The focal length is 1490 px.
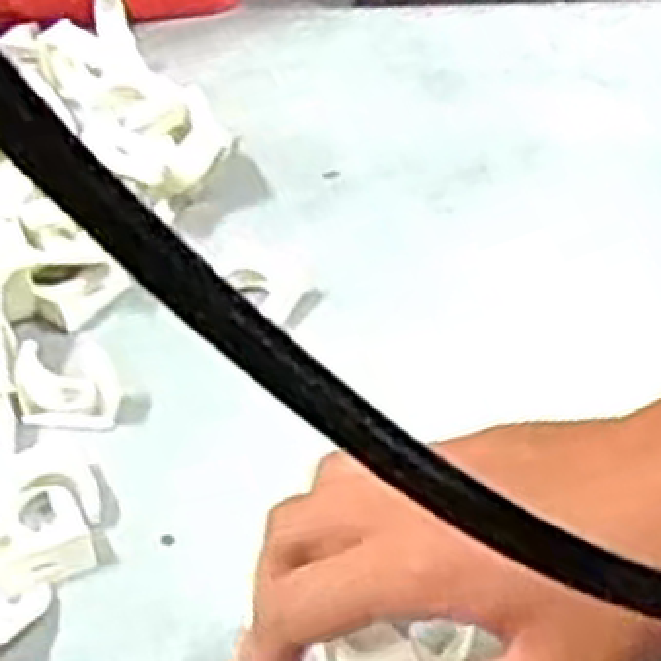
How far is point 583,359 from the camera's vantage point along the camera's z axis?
585mm

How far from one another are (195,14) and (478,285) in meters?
0.222

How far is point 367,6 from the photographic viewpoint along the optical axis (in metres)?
0.710

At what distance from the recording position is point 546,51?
684mm

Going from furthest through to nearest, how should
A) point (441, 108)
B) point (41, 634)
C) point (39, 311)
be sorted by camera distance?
point (441, 108)
point (39, 311)
point (41, 634)

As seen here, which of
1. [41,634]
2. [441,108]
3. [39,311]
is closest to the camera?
[41,634]

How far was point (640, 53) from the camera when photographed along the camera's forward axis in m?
0.682

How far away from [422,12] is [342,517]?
0.373m

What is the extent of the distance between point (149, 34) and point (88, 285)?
0.180 m

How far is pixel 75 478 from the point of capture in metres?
0.521

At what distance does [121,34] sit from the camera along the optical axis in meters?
0.680

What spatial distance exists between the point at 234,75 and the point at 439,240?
14.6cm

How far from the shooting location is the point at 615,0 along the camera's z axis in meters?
0.702

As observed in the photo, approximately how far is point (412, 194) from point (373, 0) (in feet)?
0.448

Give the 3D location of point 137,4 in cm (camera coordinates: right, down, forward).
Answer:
(-9.1, -15.3, 70.2)

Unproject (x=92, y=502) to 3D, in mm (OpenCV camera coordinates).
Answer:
(-79, 57, 515)

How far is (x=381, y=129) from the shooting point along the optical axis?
65.1 cm

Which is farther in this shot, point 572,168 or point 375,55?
point 375,55

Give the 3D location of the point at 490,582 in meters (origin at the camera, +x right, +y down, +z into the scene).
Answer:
(0.038, 0.059, 0.356)

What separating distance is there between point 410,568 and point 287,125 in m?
0.324

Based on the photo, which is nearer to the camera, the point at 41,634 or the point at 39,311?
the point at 41,634

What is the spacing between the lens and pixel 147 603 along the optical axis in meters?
0.491
